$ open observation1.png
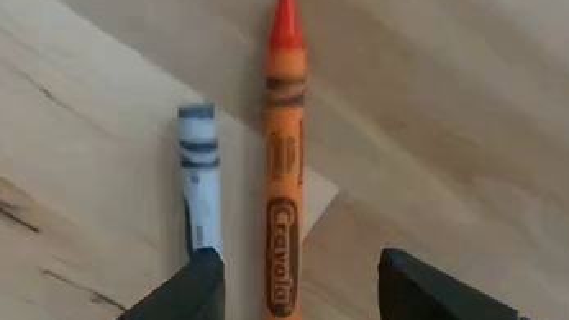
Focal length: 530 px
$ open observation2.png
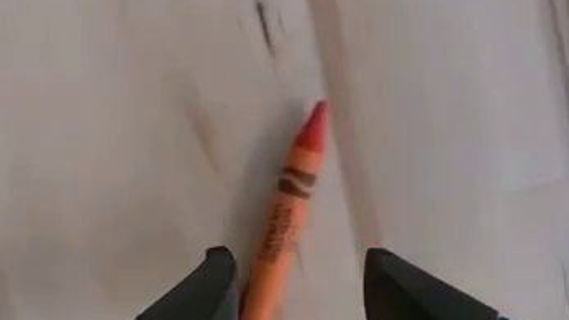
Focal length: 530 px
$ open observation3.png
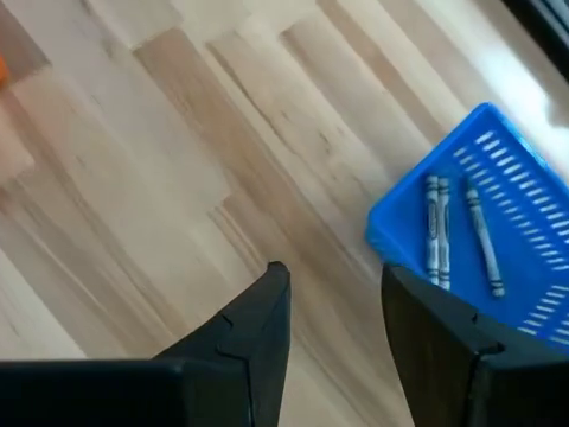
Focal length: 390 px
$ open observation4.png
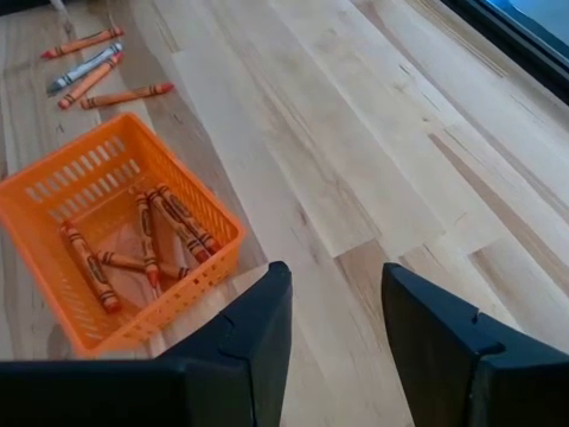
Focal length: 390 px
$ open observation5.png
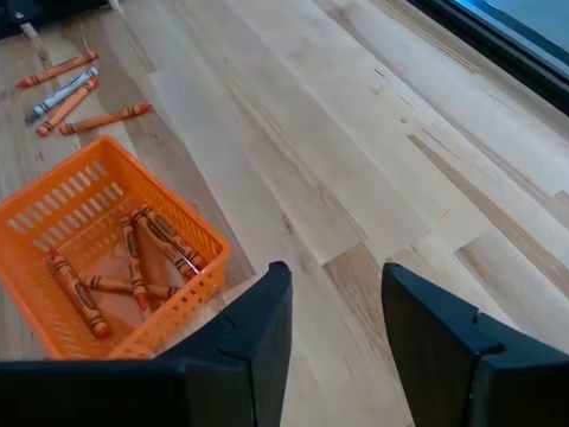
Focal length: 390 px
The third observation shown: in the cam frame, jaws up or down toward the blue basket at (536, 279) Go down.
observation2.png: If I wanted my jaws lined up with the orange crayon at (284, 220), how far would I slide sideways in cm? 0.5 centimetres left, more or less.
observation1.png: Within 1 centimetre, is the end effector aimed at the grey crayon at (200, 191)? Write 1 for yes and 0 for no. 0
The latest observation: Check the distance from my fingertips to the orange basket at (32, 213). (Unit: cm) Estimated at 27.3 centimetres.
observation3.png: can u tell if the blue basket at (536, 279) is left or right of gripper Easy: right.
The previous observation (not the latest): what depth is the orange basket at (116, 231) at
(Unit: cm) The orange basket at (116, 231) sits about 30.3 centimetres away.
